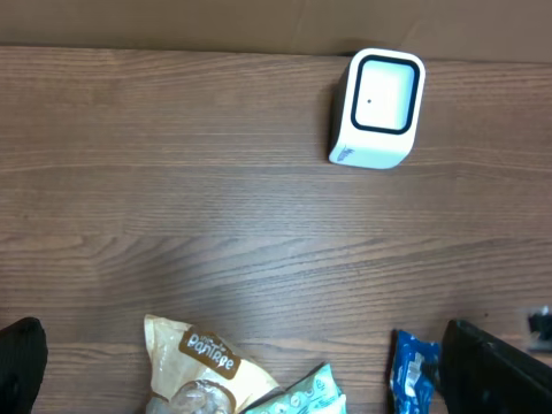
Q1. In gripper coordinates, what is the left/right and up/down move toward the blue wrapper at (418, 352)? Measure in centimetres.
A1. 20.7 cm right, 26.3 cm down.

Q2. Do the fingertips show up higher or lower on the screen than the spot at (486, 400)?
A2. Higher.

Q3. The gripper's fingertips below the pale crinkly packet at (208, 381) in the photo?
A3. No.

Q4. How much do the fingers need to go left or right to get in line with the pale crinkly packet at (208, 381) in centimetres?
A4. 3.0 cm left.

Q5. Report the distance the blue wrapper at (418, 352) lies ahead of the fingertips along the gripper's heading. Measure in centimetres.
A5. 24.0 cm.

